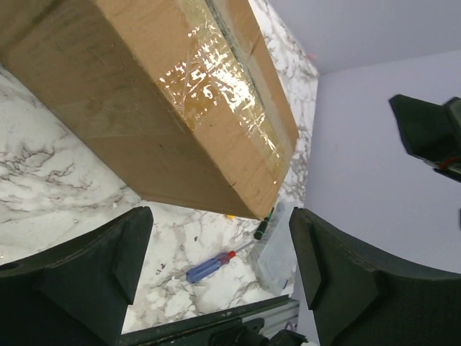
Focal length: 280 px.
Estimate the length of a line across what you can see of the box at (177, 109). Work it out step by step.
Real size ≈ 26.3 cm
Edge pixels: (50, 109), (289, 109)
Size in the image = 289 - 50 = 239 px
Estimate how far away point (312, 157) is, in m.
0.921
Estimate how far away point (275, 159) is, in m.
0.282
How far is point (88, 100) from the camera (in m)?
0.246
